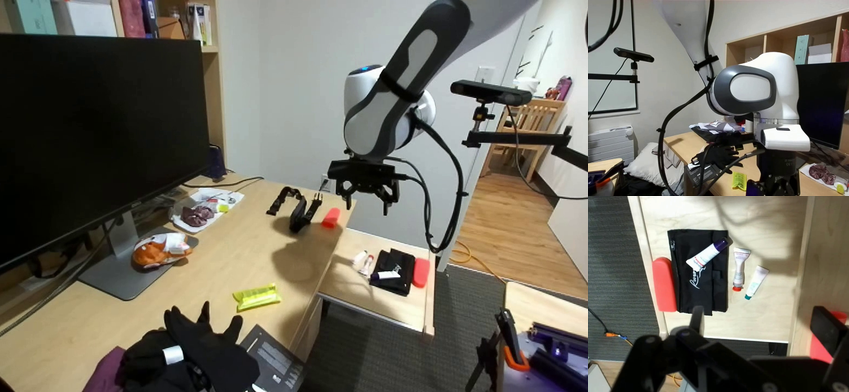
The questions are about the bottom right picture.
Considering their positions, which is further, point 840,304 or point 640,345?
point 840,304

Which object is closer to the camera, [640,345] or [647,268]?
[640,345]

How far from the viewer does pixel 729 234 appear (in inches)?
13.49

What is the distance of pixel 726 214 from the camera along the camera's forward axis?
326 mm

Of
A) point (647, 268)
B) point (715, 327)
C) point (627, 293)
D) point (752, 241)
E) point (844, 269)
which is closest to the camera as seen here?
point (844, 269)

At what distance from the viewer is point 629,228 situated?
1.089 m

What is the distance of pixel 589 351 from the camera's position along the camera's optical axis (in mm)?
1668

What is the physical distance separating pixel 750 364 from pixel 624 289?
136.9 cm

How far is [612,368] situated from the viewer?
1.742 m

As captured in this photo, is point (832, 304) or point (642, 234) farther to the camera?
point (642, 234)

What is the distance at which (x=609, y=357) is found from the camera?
5.489ft

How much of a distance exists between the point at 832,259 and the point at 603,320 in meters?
1.572

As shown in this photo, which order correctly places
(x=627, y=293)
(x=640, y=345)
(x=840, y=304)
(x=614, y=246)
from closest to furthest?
(x=640, y=345), (x=840, y=304), (x=614, y=246), (x=627, y=293)

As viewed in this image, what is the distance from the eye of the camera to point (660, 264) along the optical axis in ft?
1.217

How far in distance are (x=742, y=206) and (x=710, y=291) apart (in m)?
0.162

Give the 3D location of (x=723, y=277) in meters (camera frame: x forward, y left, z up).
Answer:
(0.376, -0.008, 0.032)

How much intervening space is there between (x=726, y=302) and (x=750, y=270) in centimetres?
7.9

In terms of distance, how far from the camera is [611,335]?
60.21 inches

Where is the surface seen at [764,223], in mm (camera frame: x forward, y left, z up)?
(325, -74, 115)

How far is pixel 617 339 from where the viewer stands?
155.0 centimetres

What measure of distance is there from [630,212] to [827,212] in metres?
1.048

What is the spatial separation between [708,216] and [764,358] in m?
0.286

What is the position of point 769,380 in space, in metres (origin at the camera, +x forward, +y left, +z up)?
(0.072, -0.018, -0.031)
